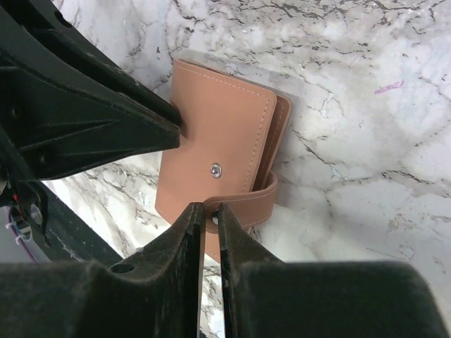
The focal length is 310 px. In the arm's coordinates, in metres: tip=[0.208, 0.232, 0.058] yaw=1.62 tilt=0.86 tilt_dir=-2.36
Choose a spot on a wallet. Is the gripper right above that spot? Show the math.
Wallet: pixel (216, 169)
Where the gripper would land: (240, 194)
Offset right in the image ≈ -0.017 m
Offset up in the image ≈ 0.012 m
Image right, in the arm's axes = (cos(yaw), sin(yaw)) = (cos(1.62), sin(1.62)) = (-0.049, 0.999)
Image up, in the arm's axes = (-sin(yaw), cos(yaw)) = (-0.999, -0.049)
Move = offset right * image right + offset up * image up = -0.017 * (-0.049, 0.999) + 0.012 * (-0.999, -0.049) = (-0.011, -0.018) m
Target = tip + move = (0.208, 0.232) + (-0.011, -0.018) = (0.197, 0.214) m
Length of the move = sqrt((-0.011)^2 + (-0.018)^2) = 0.021 m
Lined up (within 0.02 m)? 0.021 >= 0.02, so no
